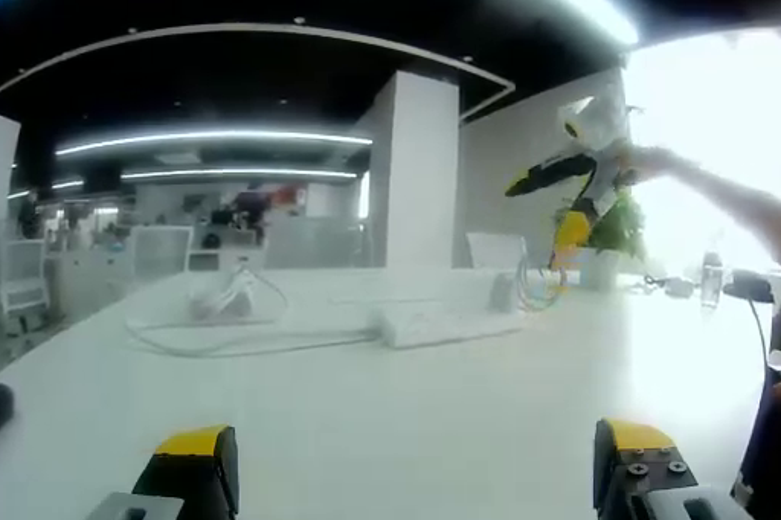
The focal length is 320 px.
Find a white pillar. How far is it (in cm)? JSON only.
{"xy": [412, 118], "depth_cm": 269.8}
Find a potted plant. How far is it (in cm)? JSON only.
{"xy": [615, 238], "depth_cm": 79.7}
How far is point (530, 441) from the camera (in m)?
0.182
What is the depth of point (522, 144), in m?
2.518
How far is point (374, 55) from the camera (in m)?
2.412
